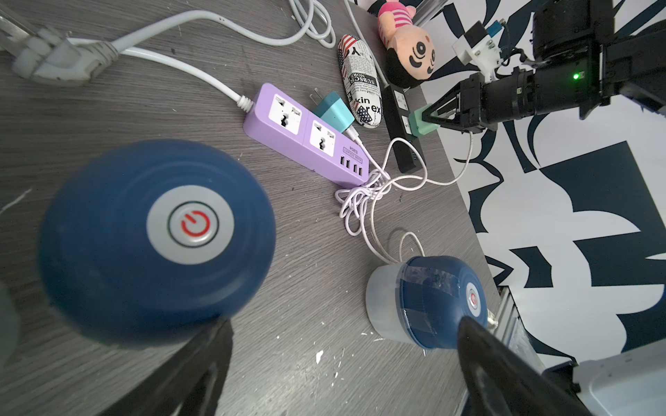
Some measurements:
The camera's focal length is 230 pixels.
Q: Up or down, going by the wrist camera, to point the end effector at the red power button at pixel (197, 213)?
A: Up
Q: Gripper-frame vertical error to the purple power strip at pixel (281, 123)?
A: Up: 46mm
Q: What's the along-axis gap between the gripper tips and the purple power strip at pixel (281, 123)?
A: 187mm
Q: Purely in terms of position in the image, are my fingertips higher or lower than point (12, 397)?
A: Higher
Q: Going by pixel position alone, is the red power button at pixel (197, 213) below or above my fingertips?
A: Above
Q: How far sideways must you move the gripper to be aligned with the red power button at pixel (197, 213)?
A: Left: 56mm
